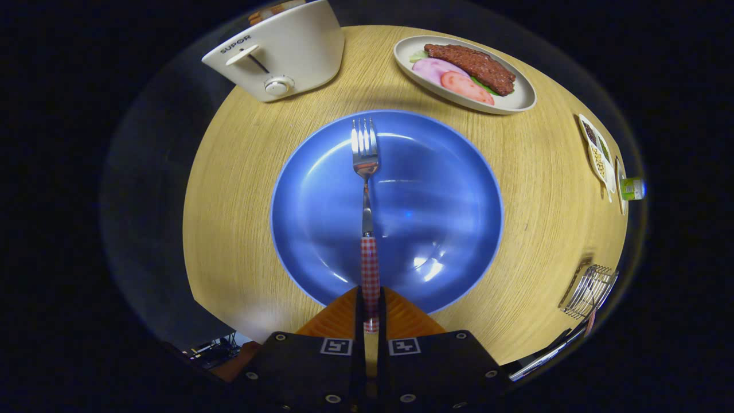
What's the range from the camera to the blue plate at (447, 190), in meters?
0.162 m
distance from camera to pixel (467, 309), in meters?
0.169 m
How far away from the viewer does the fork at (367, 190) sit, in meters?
0.156 m
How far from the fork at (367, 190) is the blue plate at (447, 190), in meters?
0.074 m
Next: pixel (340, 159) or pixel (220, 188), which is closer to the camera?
pixel (340, 159)
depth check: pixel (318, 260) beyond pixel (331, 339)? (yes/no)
yes
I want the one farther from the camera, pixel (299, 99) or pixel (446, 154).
pixel (299, 99)
